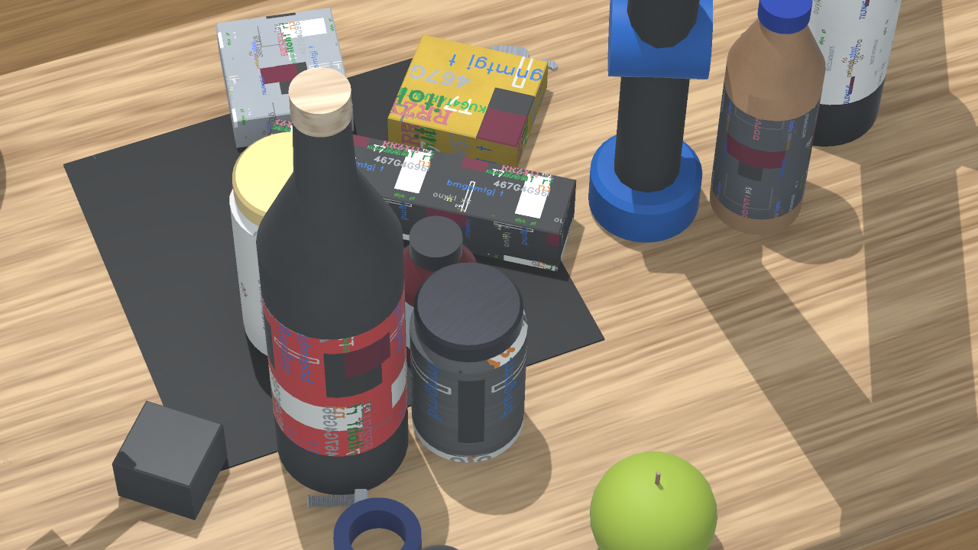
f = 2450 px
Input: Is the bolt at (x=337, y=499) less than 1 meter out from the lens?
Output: No.
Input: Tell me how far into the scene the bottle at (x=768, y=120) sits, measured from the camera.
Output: Approx. 1.43 meters.
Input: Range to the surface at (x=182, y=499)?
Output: Approx. 1.36 meters.
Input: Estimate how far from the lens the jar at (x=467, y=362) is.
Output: Approx. 1.33 meters.
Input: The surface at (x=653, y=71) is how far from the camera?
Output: Approx. 1.39 meters.
